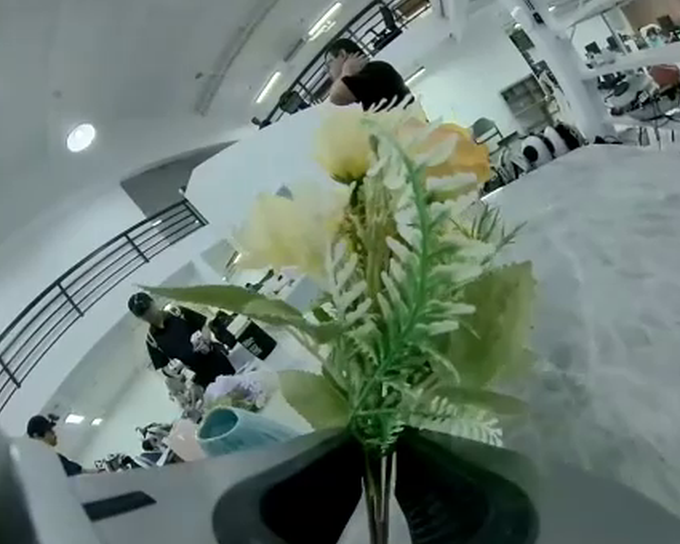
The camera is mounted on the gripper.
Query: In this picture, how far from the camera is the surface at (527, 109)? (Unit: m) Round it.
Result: 3.26 m
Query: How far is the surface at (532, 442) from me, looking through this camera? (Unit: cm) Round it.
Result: 9 cm
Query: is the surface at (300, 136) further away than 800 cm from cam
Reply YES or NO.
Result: NO
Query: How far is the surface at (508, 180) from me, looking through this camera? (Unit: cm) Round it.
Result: 198 cm
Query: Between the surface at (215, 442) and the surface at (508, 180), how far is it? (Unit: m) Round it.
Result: 2.71 m
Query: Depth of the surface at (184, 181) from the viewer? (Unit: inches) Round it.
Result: 194 in
